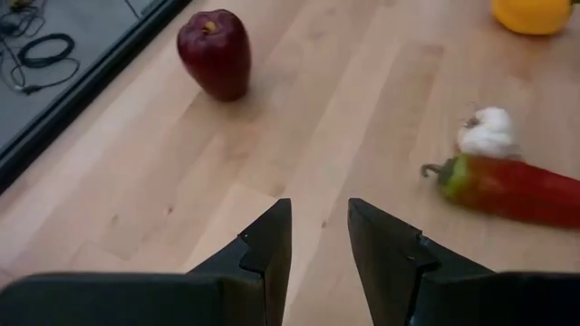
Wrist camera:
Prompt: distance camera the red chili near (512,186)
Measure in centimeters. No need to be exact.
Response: Roughly 22 cm from the viewpoint.

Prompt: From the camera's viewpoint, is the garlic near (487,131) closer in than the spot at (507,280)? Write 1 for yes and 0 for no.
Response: 0

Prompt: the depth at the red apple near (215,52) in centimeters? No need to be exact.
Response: Maybe 26 cm.

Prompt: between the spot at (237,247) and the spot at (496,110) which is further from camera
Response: Farther: the spot at (496,110)

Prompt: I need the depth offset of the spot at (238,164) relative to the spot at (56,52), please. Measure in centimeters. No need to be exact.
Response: About -144 cm.

